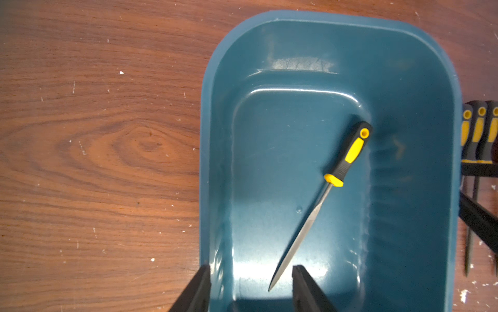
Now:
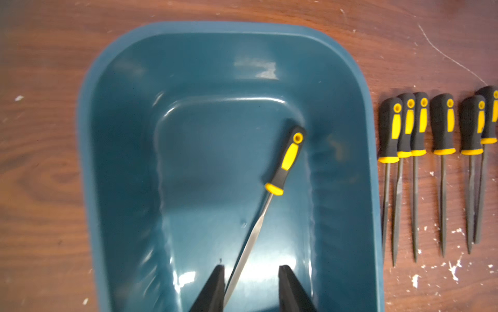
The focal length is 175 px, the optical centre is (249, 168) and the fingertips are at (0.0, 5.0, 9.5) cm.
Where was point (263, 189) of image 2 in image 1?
[322, 180]
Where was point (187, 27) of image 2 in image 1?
[300, 16]
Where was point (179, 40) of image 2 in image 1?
[288, 28]
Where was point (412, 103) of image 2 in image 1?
[484, 111]
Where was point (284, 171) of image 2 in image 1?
[347, 164]
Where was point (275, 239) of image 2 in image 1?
[328, 229]
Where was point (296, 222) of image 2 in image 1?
[349, 216]
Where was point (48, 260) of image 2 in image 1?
[127, 217]
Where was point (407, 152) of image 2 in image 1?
[472, 161]
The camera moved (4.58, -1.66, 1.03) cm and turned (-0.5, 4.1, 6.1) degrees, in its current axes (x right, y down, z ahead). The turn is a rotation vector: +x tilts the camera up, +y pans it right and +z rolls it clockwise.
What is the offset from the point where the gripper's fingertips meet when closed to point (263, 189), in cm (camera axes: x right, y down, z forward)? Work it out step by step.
In image 1: (322, 180)
Lens distortion: small
With the camera's turn undone = (322, 180) rotated by (0.5, -4.1, -6.1) degrees = (308, 171)
Shift in x = 308 - 263 = 45 px
Pixels from centre = 308 - 249 = 59 px
Depth = (focal length * move right - pixels from centre * move ahead) / shift = (175 * 4.58 - 59 * 1.03) / 45 = (801.5 - 60.77) / 45 = 740.73 / 45 = 16.5 cm
Right of the camera: about 1.4 cm
Down from the camera: about 1.8 cm
From the fingertips = (right, down, depth) - fingertips = (1.4, 1.8, 16.5) - (0.0, 5.0, 9.5) = (1.4, -3.2, 7.0) cm
Would closing now pinch that exact spot? no
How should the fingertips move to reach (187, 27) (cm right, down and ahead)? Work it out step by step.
In image 1: (300, 16)
Lens distortion: small
With the camera's turn undone = (300, 16) rotated by (0.5, -4.1, -6.1) degrees = (271, 12)
Shift in x = 271 - 187 = 84 px
Pixels from centre = 271 - 249 = 22 px
Depth = (focal length * move right - pixels from centre * move ahead) / shift = (175 * 4.58 - 22 * 1.03) / 84 = (801.5 - 22.66) / 84 = 778.84 / 84 = 9.3 cm
Right of the camera: about -3.3 cm
Down from the camera: about -7.0 cm
From the fingertips = (right, down, depth) - fingertips = (-3.3, -7.0, 9.3) - (0.0, 5.0, 9.5) = (-3.3, -12.0, -0.2) cm
Would closing now pinch that exact spot? no
